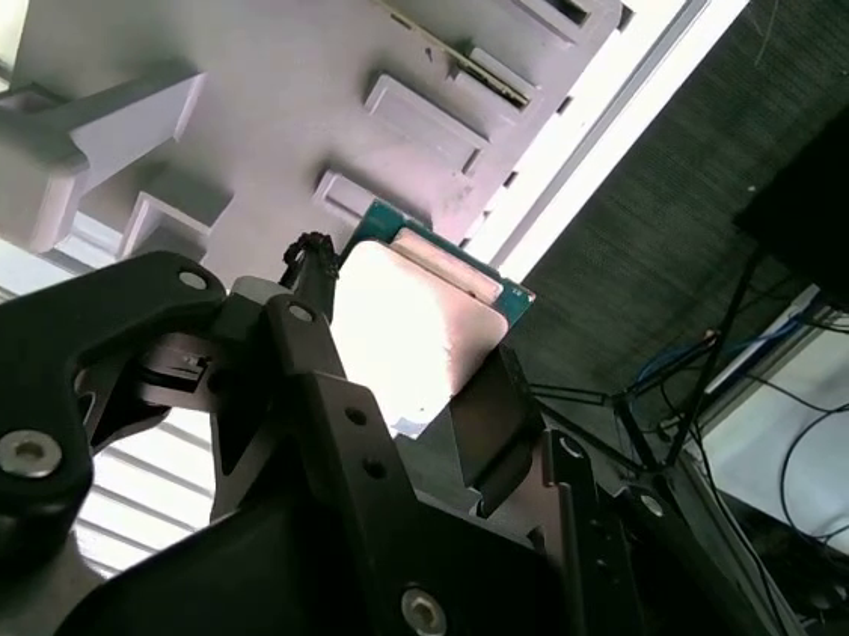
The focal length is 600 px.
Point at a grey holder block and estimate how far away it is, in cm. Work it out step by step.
Position in the image: (394, 104)
Opposite edges: (371, 89), (475, 159)
Apparent size = √((475 - 371)² + (159 - 89)²) = 125 px
True size ≈ 5.5 cm
Depth = focal length × true size / apparent size = 600 × 5.5 / 125 = 26.4 cm
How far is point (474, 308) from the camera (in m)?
0.15
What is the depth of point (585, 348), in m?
1.31
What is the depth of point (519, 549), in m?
0.09
